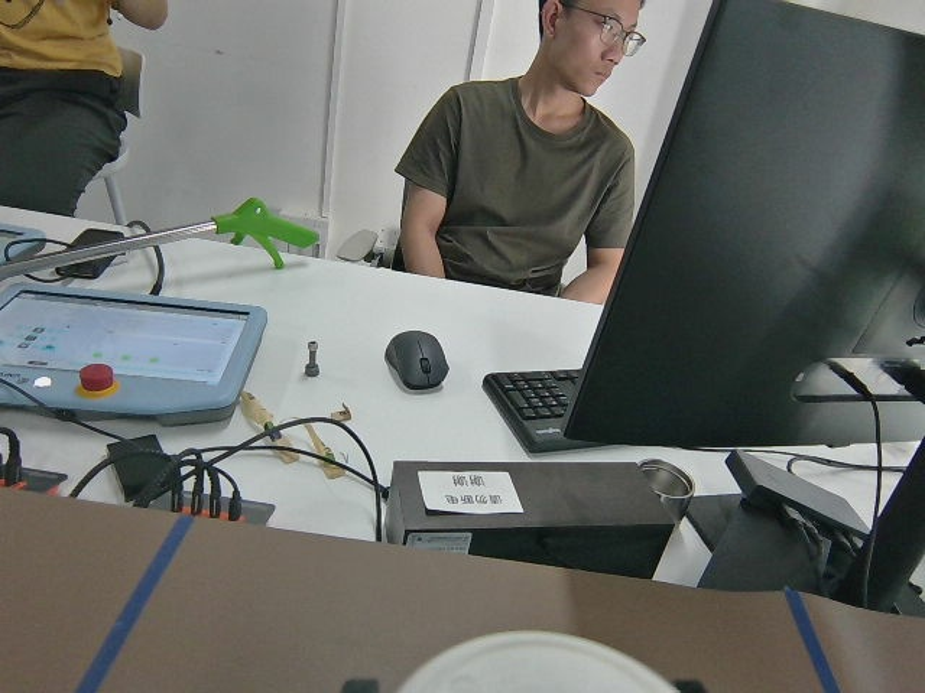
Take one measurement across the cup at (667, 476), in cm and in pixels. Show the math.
Physical span ≈ 5.5 cm
Endpoints: (656, 460), (687, 507)
Span in pixels = √((687 − 656)² + (507 − 460)²) = 56 px
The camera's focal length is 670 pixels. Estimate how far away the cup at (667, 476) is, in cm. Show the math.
Depth = focal length × physical span / span in pixels = 670 × 5.5 / 56 = 65.8 cm
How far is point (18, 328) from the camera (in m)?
0.71
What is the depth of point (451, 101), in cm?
138.3
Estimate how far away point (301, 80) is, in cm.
210.4
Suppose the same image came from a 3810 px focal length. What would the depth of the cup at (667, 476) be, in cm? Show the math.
Depth = focal length × physical span / span in pixels = 3810 × 5.5 / 56 = 374.2 cm
